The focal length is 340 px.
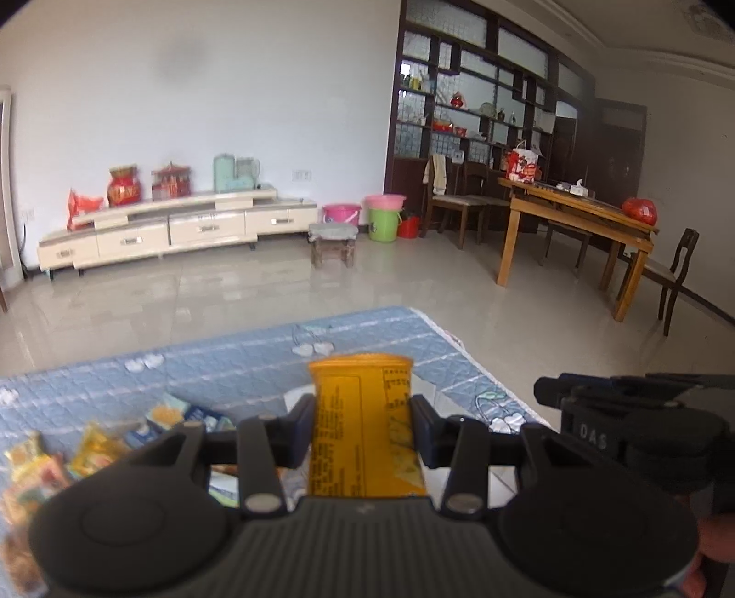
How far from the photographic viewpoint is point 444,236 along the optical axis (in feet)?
10.519

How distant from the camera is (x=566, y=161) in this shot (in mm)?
3881

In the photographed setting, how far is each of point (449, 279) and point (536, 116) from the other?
313.6 cm

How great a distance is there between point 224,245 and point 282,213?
21.21 inches

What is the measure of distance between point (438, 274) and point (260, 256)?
1.281 m

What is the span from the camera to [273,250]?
2555 mm

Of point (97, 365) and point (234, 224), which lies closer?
point (97, 365)

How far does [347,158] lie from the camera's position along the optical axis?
272.1 centimetres

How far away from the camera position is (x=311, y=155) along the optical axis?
2.574 metres

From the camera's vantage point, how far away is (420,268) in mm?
2383

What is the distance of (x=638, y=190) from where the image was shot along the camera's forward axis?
3.297 m

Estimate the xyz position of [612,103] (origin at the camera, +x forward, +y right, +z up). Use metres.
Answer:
(3.197, 3.523, 3.129)

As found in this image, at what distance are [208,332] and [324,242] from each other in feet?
3.266

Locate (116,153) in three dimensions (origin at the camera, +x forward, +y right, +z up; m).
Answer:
(1.835, -1.895, 1.271)

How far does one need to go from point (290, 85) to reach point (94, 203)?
1.795 meters

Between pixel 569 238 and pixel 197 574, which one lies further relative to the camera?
pixel 569 238

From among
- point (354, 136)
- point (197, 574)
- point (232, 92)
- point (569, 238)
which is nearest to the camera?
point (197, 574)

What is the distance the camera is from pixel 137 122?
1.812 metres

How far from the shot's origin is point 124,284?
6.118ft

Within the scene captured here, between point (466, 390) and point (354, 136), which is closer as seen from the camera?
point (466, 390)

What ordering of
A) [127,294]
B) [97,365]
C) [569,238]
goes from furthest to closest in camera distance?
[569,238] > [127,294] > [97,365]

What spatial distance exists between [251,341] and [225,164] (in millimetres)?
2200

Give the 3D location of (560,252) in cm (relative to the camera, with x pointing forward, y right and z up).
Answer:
(336.7, 217.5, 78.1)
